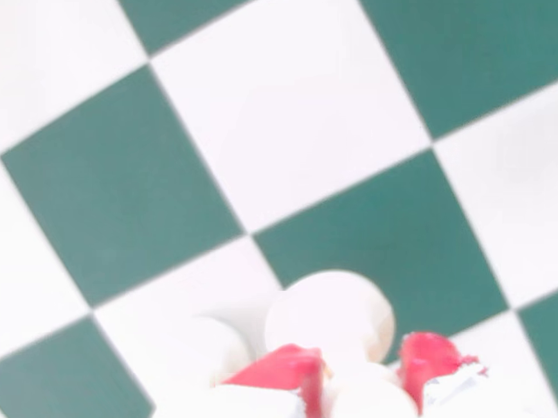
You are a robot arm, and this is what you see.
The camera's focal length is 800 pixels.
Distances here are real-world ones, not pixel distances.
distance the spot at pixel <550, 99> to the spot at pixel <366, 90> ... 1.3 inches.
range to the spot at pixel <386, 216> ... 5.4 inches.
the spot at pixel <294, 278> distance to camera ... 5.7 inches.
